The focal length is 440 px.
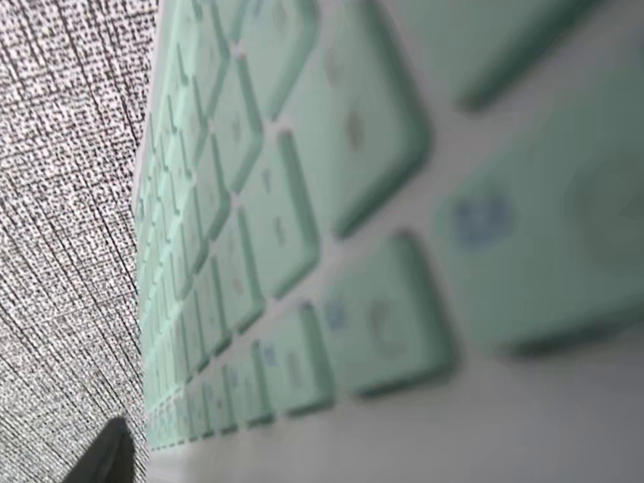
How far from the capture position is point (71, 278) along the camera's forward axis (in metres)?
0.271

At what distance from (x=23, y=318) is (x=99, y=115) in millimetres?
153

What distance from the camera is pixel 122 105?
21.3 centimetres

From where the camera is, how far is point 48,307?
0.912 feet

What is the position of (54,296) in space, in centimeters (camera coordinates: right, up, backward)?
(-18.1, -3.5, -27.4)

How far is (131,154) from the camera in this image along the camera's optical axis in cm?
23.3

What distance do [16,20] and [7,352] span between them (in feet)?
0.727

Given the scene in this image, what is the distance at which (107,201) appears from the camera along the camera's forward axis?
246mm

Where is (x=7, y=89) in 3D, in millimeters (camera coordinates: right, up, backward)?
(-149, 67, -182)

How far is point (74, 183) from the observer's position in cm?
22.9

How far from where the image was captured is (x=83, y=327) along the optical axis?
30.4 cm

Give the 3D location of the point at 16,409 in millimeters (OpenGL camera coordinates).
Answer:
(-244, -126, -325)

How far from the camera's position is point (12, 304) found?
0.859ft

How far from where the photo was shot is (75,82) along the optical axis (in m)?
0.194
